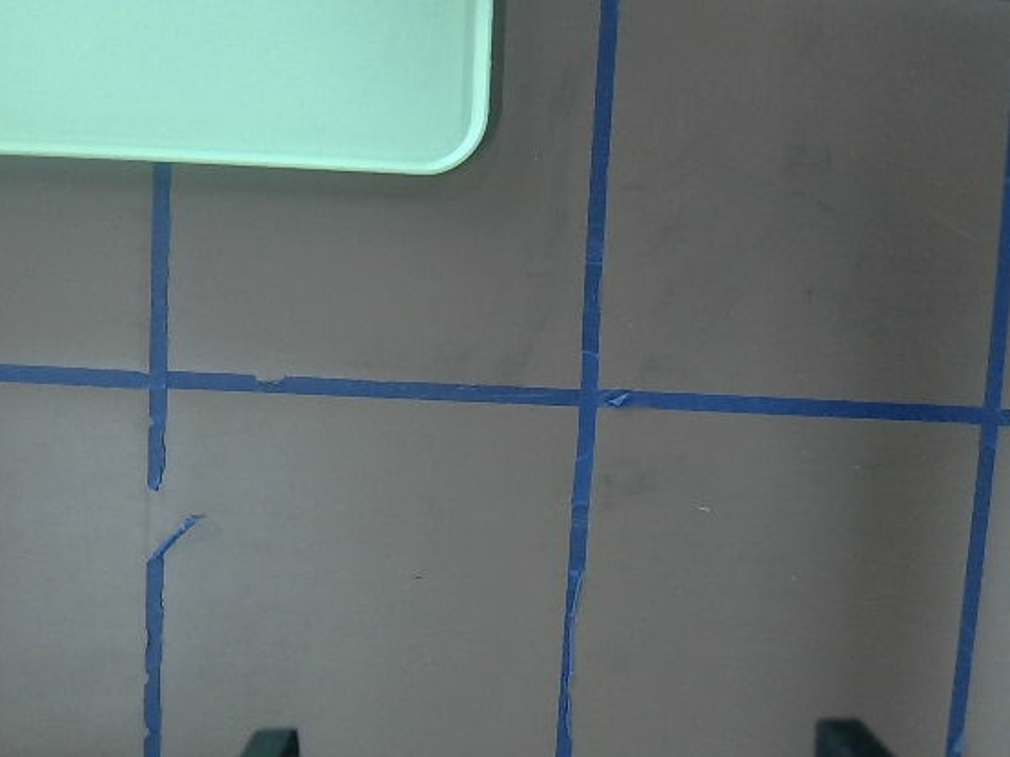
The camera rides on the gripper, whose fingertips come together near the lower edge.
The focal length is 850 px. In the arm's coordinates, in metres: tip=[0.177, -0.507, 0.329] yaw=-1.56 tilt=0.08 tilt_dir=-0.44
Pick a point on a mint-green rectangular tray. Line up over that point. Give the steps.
Mint-green rectangular tray: at (175, 73)
Spot straight below the gripper: (496, 522)
Error right in the picture ≈ -0.168 m
Error up in the picture ≈ 0.249 m
Picture right, in the arm's axes = (cos(yaw), sin(yaw)) = (cos(-1.56), sin(-1.56)) = (0.011, -1.000)
Picture up, in the arm's axes = (-sin(yaw), cos(yaw)) = (1.000, 0.011)
Move = error right × picture right + error up × picture up = -0.168 × (0.011, -1.000) + 0.249 × (1.000, 0.011) = (0.247, 0.171) m
Target = tip + move = (0.177, -0.507) + (0.247, 0.171) = (0.424, -0.336) m
Distance to move = √(0.247² + 0.171²) = 0.300 m
Lined up already (within 0.02 m)? 0.300 ≥ 0.02, so no
